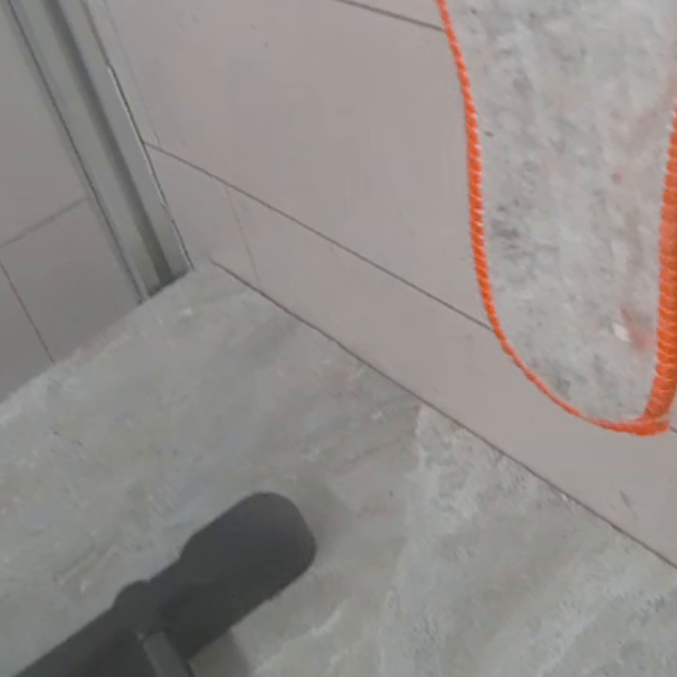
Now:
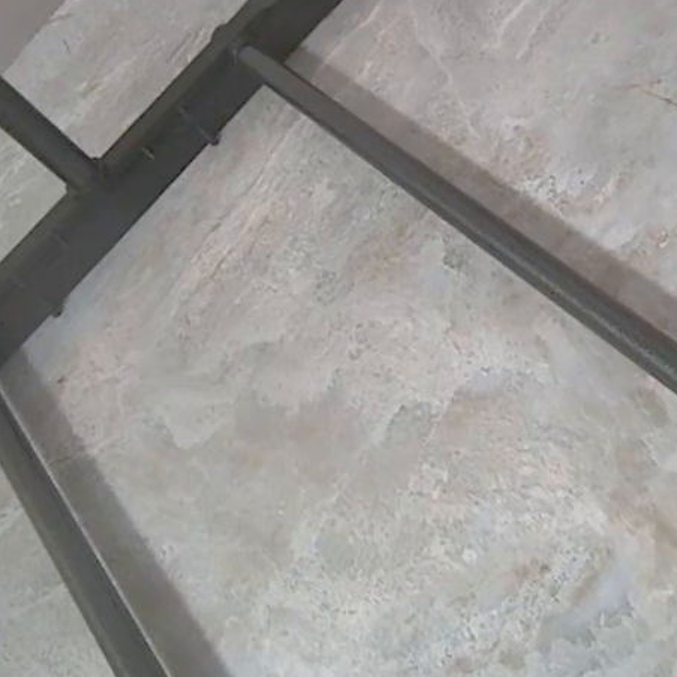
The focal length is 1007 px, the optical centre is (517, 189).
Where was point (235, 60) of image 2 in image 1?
[135, 648]
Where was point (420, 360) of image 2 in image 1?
out of view
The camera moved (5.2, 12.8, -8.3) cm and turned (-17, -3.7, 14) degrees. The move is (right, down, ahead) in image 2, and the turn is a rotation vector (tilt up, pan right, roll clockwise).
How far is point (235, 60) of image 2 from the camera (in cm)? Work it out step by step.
Same point in image 1: (135, 648)
Lens distortion: small, but non-square pixels can throw off triangulation
Depth ≈ 50.2 cm
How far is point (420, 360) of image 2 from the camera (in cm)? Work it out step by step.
Same point in image 1: out of view, so can't triangulate
Depth ≈ 38.4 cm
